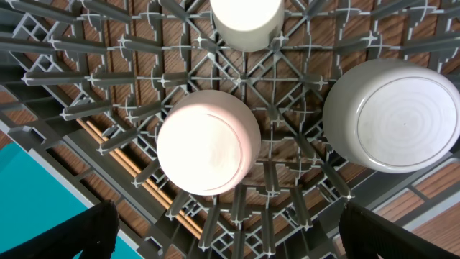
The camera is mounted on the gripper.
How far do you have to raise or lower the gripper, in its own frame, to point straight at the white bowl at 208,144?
down 0.039 m

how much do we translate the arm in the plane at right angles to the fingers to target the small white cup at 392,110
right 0.145 m and up 0.001 m

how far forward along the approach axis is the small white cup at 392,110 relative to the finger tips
0.122 m

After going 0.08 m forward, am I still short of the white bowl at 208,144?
yes

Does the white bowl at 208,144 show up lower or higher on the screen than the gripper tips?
higher

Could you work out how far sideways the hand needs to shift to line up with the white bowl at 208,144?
left 0.020 m

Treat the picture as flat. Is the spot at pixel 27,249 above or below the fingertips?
below

